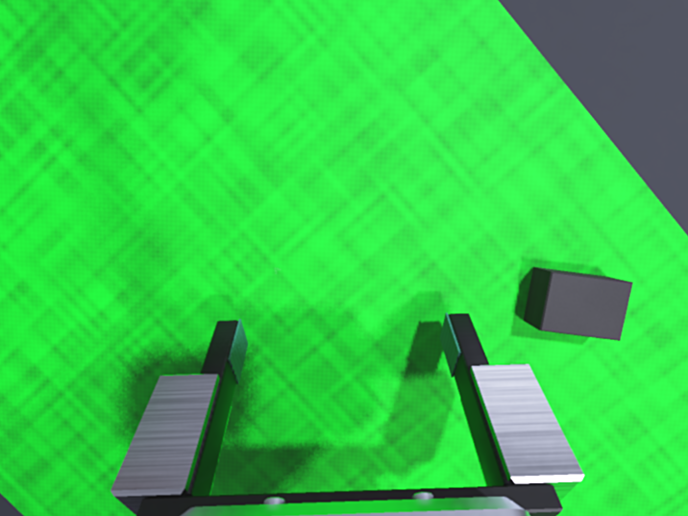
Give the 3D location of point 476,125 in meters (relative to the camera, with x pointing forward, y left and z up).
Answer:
(0.147, -0.055, 0.055)

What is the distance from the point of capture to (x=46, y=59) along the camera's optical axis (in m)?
0.149

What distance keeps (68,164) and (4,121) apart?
32 mm

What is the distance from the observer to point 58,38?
5.84 inches

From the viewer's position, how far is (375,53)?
0.477ft

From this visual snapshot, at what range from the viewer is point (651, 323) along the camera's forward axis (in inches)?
6.08

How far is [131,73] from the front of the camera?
14.9 cm

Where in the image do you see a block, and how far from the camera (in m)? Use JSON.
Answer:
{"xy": [577, 304], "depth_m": 0.140}

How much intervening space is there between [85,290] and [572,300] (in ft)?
0.681

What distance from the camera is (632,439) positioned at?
160mm

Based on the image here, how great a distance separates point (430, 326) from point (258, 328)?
77mm

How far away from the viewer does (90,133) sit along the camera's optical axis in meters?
0.152

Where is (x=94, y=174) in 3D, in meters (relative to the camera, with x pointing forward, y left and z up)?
(0.154, 0.108, 0.036)

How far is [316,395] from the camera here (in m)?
0.162
